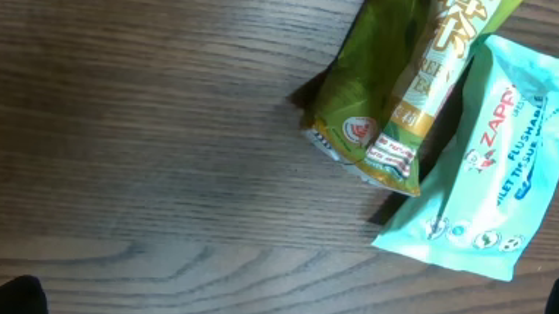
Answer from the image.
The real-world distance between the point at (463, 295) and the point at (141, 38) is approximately 23.0 centimetres.
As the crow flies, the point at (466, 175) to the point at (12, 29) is 21.8 centimetres.
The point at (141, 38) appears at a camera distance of 21.9 centimetres.
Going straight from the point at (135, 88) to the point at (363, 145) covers 11.3 centimetres.
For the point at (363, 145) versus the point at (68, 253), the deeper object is the point at (68, 253).
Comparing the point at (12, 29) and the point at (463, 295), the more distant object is the point at (463, 295).
